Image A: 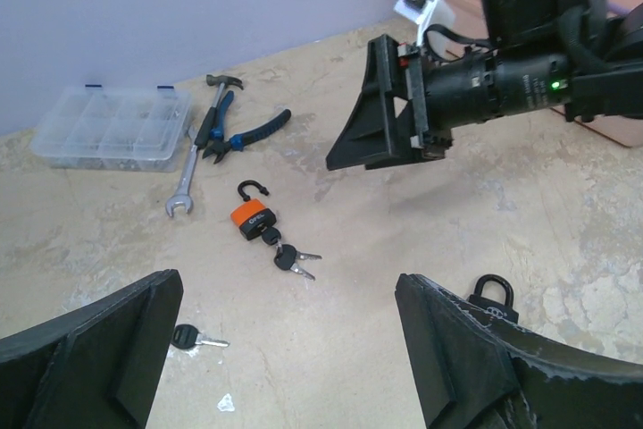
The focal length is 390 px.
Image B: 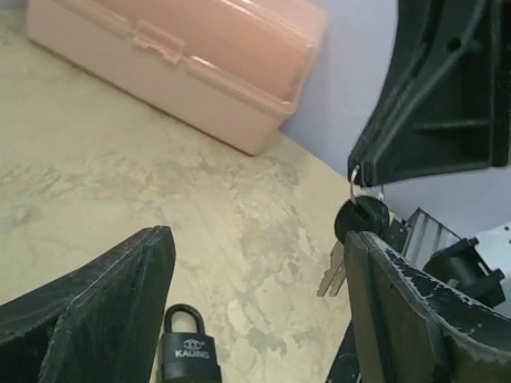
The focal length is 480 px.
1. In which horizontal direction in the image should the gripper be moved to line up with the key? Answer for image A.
left
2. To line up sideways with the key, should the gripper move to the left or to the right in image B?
right
